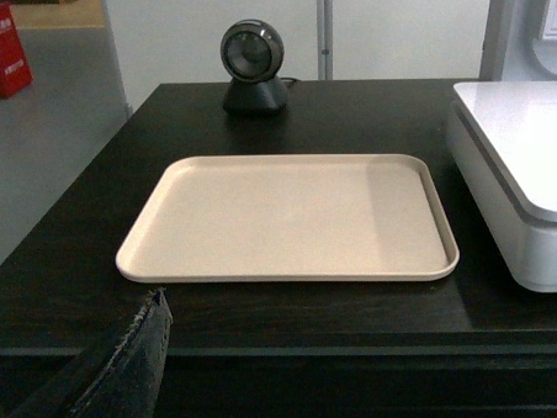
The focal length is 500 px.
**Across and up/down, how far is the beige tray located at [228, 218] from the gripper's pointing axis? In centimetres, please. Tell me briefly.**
Move 10.5 cm left and 21.2 cm down.

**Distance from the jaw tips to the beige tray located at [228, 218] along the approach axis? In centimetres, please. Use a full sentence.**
Projected onto the approach axis, the distance from the fingertips to the beige tray located at [228, 218] comes to 35.0 cm.

